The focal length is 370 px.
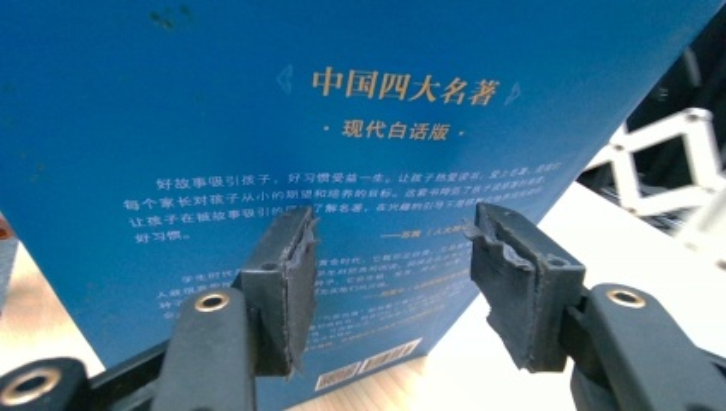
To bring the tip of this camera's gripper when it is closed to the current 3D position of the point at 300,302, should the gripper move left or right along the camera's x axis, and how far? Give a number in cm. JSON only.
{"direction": "left", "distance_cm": 2.2}

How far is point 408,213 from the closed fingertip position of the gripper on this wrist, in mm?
20

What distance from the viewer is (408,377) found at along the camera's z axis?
0.821ft

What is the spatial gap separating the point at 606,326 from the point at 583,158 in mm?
101

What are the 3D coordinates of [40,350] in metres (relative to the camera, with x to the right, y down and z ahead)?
(-0.207, 0.093, 0.238)

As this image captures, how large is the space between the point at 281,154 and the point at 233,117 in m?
0.016

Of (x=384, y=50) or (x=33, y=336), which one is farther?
(x=33, y=336)

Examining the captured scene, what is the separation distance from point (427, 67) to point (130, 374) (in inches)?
3.49

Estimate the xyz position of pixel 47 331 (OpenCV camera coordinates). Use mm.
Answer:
(-212, 85, 249)

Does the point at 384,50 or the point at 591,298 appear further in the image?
the point at 384,50

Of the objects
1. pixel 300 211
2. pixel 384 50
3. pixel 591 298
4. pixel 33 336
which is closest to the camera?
pixel 591 298

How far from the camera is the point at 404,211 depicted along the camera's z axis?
0.424 ft

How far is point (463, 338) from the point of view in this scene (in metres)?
0.280

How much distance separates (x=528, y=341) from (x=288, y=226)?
0.056 meters

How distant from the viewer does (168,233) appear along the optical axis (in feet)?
0.344

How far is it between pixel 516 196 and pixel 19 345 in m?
0.311

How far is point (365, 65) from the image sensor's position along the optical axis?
88 mm

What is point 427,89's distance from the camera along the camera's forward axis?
9.8 cm

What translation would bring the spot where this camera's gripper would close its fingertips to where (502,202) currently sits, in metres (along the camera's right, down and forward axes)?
(0.046, -0.008, 0.033)

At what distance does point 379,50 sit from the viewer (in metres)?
0.086

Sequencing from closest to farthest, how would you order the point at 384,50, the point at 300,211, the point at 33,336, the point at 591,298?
the point at 591,298, the point at 384,50, the point at 300,211, the point at 33,336

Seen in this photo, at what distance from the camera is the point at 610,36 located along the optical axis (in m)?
0.104

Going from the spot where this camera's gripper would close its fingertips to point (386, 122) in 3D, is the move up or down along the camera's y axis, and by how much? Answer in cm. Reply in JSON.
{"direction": "up", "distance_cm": 2.9}

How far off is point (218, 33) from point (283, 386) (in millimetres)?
180

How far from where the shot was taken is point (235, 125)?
8.9cm

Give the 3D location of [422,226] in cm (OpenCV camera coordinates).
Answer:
(2.2, 0.8, 13.9)

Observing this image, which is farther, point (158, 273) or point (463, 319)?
point (463, 319)
